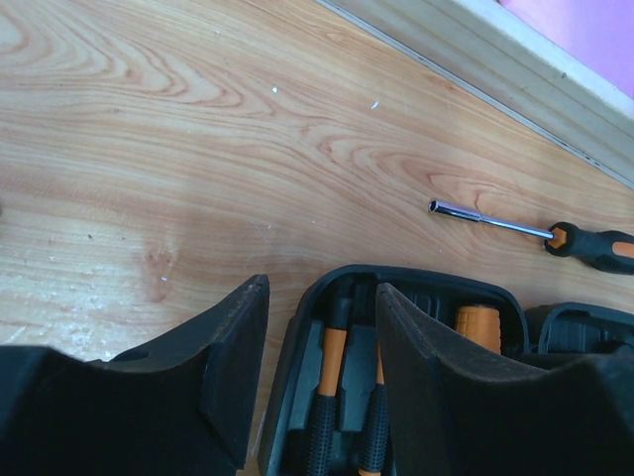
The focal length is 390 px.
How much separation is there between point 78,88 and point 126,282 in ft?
0.311

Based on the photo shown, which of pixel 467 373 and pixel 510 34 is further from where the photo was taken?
pixel 510 34

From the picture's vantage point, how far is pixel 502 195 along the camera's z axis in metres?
0.273

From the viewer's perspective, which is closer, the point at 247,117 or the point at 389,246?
the point at 247,117

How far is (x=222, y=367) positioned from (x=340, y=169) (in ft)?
0.535

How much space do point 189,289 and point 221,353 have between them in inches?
4.61

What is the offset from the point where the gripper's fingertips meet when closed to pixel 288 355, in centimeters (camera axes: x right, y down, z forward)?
(-1.5, 3.4, 2.8)

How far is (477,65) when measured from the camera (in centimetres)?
24.6

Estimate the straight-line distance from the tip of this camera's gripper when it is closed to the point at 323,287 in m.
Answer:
0.032

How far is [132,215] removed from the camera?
0.608 ft

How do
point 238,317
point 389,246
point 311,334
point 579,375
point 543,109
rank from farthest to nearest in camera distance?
point 543,109
point 389,246
point 311,334
point 238,317
point 579,375

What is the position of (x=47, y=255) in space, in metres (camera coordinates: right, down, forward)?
(-0.124, 0.006, 0.171)

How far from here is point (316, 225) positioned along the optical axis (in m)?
0.219

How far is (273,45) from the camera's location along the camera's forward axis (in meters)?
0.221

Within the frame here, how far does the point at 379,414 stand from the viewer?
0.193 metres

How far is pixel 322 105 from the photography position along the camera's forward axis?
228 millimetres

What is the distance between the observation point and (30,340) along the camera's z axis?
0.166 meters

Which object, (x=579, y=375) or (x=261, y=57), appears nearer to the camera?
(x=579, y=375)

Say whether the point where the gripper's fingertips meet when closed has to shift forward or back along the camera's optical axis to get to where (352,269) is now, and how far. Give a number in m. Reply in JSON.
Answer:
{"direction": "forward", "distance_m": 0.041}

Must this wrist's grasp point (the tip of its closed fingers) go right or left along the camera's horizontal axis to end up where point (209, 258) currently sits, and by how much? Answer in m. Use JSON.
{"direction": "left", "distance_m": 0.057}

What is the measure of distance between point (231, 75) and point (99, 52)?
64 mm

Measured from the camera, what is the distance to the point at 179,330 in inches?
3.63

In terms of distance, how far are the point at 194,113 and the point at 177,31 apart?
4.5 cm

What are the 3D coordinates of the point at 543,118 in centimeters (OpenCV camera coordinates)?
(15.8, -8.8, 27.5)

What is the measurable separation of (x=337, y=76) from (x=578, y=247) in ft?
0.651

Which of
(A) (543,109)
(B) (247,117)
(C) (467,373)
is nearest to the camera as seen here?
(C) (467,373)

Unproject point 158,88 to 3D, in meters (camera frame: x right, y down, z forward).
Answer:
(-0.084, -0.078, 0.196)
